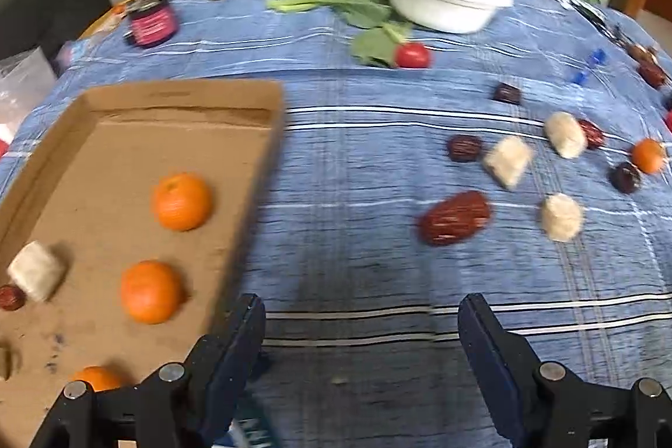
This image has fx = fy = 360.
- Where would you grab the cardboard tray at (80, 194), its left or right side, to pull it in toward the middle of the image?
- right
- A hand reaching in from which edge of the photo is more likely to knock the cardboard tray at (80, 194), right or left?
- left
